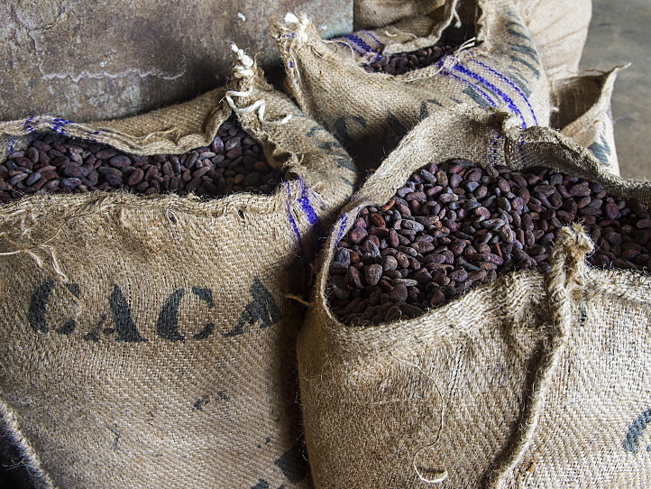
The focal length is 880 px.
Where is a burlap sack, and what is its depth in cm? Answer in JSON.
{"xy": [429, 86], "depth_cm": 150.5}
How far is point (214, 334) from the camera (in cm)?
116.3
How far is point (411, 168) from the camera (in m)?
1.32
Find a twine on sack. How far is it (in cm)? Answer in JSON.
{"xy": [429, 472], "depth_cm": 105.2}
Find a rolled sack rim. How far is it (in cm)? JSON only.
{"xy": [594, 277], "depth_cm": 98.9}
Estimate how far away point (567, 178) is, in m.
1.31
